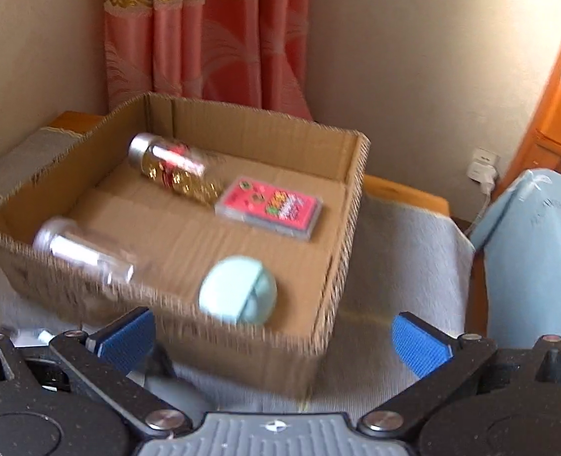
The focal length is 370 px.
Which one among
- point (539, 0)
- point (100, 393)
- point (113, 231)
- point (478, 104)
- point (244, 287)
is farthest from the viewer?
point (478, 104)

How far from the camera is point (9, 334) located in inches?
8.67

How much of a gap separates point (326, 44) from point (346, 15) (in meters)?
0.105

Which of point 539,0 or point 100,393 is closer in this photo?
point 100,393

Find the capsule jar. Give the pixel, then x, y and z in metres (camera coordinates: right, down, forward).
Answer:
[173, 167], at (-0.097, -0.055, 0.323)

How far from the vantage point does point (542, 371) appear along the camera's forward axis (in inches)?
2.76

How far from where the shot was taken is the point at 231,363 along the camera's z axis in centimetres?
20.6

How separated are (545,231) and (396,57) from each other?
1.976 ft

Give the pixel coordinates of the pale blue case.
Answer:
[238,291]

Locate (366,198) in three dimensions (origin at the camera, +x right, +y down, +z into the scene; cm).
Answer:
(9.5, -3.2, 40.1)

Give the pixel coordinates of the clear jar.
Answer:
(84, 254)

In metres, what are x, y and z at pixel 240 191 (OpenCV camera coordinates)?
(-0.038, -0.034, 0.345)

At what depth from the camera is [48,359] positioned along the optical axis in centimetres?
7.4

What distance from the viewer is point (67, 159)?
0.287 m

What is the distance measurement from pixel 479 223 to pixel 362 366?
85.2 centimetres

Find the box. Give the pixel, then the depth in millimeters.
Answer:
(238, 334), 182 millimeters

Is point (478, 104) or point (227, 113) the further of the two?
point (478, 104)

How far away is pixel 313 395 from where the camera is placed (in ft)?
0.776

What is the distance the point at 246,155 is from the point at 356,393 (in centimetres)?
27.2

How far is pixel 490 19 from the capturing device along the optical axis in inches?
29.54

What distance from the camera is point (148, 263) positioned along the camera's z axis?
282 millimetres
